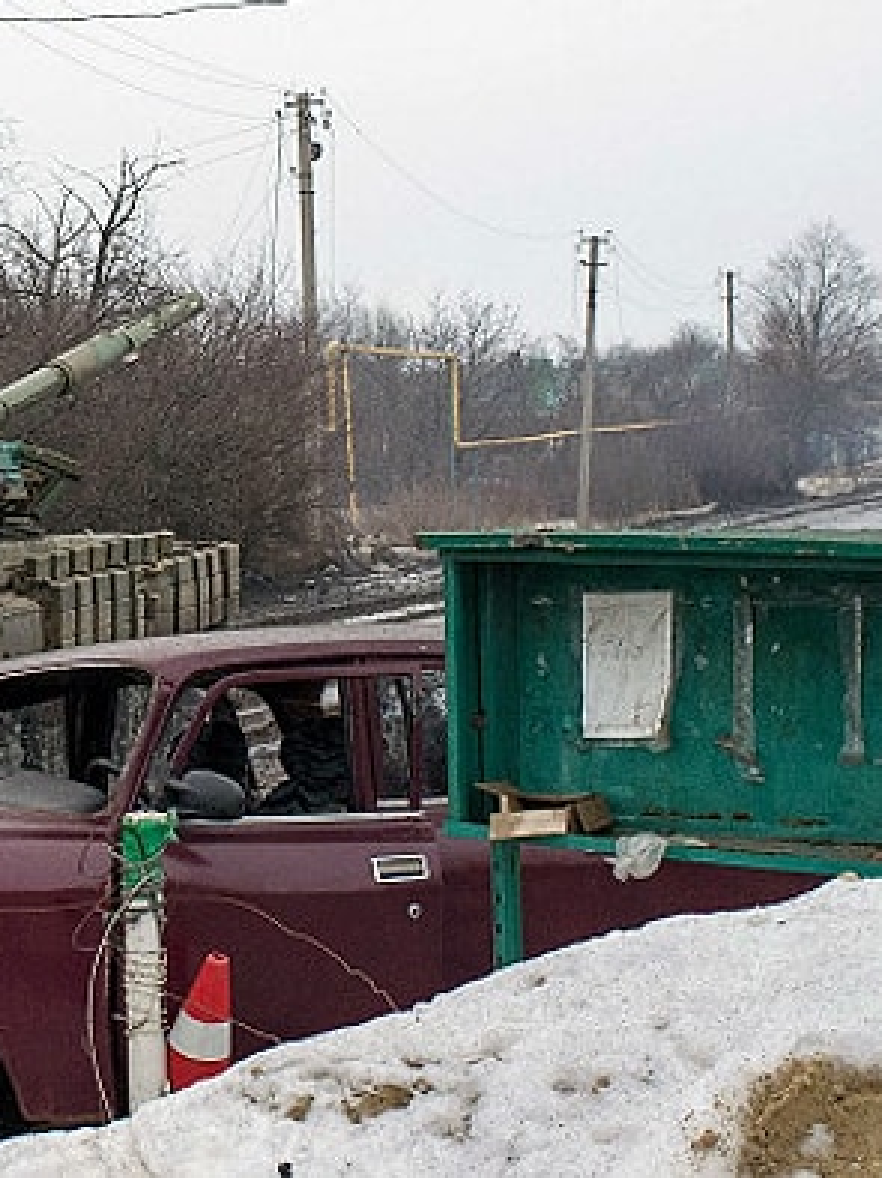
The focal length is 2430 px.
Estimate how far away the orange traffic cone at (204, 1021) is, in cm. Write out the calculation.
Opposite edges: (208, 954), (208, 1079)
Physical size: about 27.3 cm
Apparent size = 1079 - 954 = 125 px
Distance from the camera = focal length * physical size / apparent size = 2430 * 27.3 / 125 = 530.7 cm
